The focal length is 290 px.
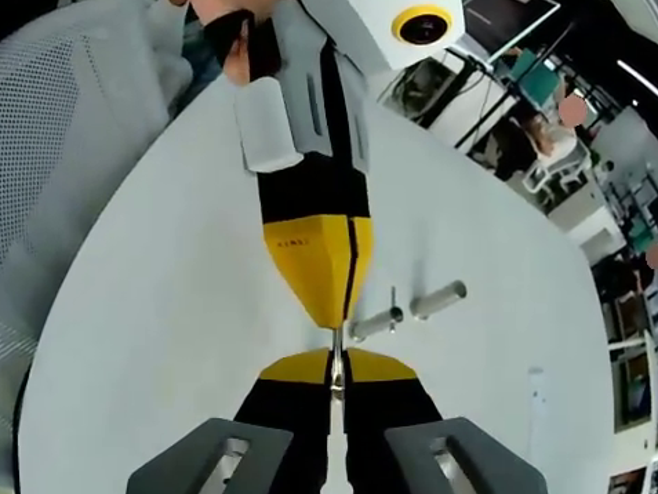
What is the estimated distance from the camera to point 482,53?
46.5 cm

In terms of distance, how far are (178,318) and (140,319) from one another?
0.032 meters

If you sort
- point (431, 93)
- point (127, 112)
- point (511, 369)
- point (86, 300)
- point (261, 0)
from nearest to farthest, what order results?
point (261, 0)
point (86, 300)
point (127, 112)
point (511, 369)
point (431, 93)

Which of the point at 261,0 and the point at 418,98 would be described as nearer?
the point at 261,0

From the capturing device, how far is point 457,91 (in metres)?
0.704

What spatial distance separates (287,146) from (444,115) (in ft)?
7.069

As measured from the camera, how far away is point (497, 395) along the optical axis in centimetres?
29.5

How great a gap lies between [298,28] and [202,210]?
203 millimetres

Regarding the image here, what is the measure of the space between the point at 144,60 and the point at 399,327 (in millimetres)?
398

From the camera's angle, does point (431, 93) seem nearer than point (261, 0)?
No

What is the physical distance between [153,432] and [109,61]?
32.7cm

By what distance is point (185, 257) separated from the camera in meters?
0.225

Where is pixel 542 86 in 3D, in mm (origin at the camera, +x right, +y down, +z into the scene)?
(1269, -896, 1168)

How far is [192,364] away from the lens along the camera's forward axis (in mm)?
190

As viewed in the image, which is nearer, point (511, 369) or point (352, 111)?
point (352, 111)

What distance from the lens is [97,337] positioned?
6.35 inches

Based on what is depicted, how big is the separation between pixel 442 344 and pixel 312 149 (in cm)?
28.3

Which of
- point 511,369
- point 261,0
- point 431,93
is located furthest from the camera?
point 431,93

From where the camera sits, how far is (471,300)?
1.154 ft

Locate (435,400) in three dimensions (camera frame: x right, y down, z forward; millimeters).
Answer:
(110, 162, 260)

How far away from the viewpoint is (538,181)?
6.362ft

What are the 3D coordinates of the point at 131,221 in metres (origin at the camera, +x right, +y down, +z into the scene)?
(-0.173, -0.018, 0.214)

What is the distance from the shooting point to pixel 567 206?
8.377 ft
